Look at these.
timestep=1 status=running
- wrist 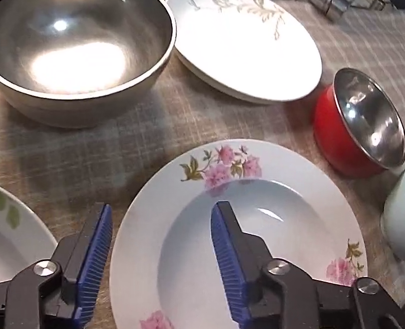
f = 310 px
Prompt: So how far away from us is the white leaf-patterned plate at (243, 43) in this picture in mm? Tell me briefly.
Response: Maybe 328 mm.

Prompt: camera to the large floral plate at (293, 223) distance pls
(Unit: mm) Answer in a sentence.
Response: I'd say 239 mm.

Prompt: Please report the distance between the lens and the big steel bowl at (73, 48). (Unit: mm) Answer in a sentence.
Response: That's 222 mm.

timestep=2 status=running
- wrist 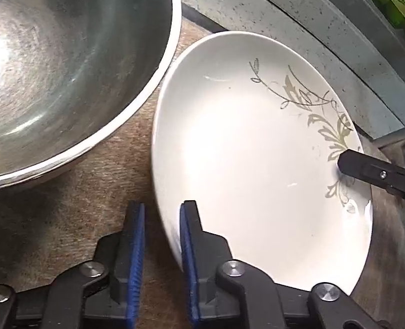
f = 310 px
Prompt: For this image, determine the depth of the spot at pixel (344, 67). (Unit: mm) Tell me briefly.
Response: 374 mm.

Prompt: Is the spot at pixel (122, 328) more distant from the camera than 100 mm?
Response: No

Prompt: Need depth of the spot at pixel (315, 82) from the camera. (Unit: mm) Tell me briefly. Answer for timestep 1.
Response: About 288 mm.

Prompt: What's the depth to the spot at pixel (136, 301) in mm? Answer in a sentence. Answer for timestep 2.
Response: It's 77 mm away.

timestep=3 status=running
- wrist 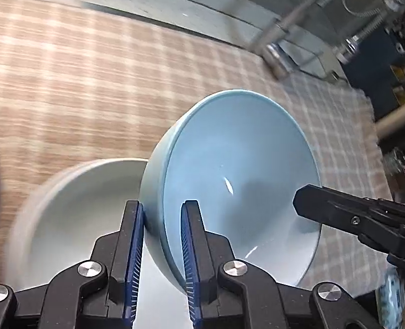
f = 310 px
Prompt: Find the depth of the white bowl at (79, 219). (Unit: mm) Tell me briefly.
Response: Roughly 222 mm from the viewpoint.

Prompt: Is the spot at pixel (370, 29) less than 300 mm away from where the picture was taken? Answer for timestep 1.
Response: No

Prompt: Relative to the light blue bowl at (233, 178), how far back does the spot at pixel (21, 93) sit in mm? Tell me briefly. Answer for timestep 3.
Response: 65 mm behind.

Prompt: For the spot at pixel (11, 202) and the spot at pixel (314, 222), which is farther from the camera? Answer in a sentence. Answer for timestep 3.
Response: The farther one is the spot at pixel (11, 202).

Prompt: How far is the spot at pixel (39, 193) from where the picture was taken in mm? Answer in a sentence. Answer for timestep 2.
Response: I'd say 120 mm.

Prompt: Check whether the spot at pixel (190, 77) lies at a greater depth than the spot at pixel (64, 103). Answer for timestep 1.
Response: Yes

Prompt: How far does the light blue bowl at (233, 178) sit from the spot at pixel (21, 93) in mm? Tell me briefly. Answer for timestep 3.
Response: 208 mm

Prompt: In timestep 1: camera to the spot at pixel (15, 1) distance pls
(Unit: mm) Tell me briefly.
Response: Around 182 mm.

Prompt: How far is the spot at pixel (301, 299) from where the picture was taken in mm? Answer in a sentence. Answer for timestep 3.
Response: It's roughly 78 mm from the lens.

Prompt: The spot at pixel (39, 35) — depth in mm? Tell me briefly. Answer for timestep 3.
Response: 275 mm, roughly.

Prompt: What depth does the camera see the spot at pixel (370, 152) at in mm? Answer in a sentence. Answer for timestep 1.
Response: I'd estimate 294 mm.

